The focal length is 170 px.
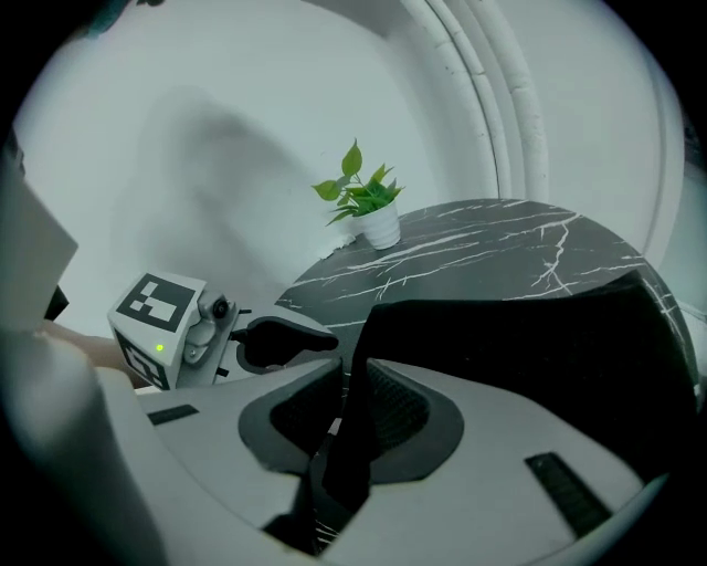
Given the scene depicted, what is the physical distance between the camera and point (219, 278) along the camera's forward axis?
1.262 feet

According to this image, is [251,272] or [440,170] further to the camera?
[440,170]

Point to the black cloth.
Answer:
(530,354)

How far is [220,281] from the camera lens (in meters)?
0.388

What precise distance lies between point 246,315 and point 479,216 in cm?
48.2

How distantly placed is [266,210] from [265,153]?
165 millimetres

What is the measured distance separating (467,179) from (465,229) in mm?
428

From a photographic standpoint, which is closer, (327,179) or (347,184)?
(347,184)

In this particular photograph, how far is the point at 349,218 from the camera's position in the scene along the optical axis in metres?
0.548

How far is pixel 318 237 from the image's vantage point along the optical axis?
515 mm

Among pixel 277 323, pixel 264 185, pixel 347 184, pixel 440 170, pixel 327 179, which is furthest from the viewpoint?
pixel 440 170

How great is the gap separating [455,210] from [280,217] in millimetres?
490

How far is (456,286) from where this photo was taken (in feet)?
0.712

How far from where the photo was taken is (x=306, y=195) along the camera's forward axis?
1.503 feet

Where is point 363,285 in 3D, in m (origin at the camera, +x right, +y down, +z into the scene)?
(0.019, 0.010, 0.320)

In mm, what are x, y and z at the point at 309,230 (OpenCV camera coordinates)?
(-137, -155, 494)

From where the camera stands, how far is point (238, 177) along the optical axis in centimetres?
34.8

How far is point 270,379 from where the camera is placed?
6.8cm
